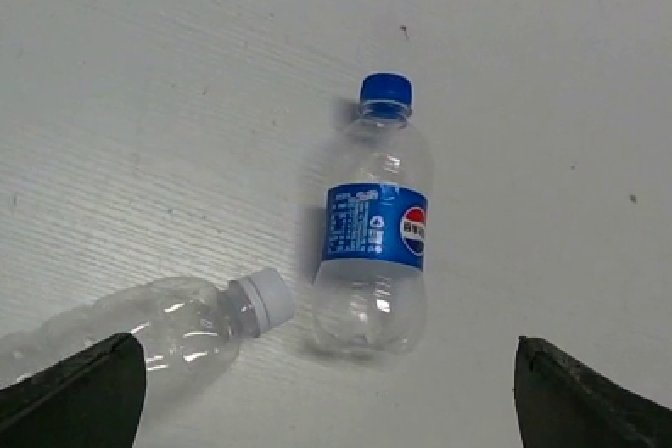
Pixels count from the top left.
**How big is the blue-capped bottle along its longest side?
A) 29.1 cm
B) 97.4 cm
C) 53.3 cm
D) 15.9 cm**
D) 15.9 cm

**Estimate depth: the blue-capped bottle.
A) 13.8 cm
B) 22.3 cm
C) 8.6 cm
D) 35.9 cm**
D) 35.9 cm

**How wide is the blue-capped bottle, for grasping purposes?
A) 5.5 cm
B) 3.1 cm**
A) 5.5 cm

